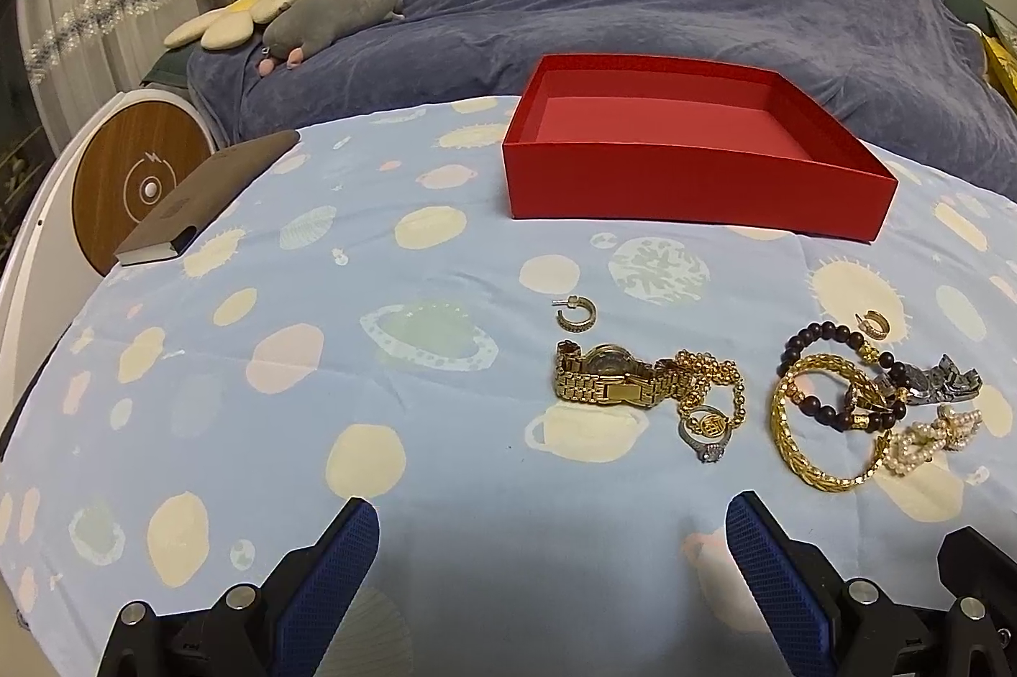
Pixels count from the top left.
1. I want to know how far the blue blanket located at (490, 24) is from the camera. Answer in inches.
About 29.0 in.
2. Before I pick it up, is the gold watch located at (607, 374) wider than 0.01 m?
Yes.
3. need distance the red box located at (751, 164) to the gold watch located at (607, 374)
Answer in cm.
About 14.8 cm.
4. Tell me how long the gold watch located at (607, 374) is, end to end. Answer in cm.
About 5.2 cm.
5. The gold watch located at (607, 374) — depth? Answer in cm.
About 16.7 cm.
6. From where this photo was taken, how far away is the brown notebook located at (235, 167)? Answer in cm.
About 34.2 cm.
